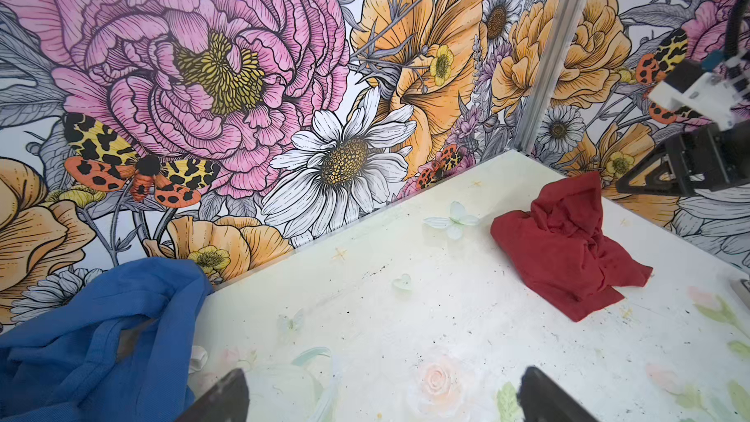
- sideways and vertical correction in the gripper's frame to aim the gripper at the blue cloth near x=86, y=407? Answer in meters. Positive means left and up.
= [0.330, -0.216]
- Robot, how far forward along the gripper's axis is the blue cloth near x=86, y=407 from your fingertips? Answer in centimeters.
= 13.4
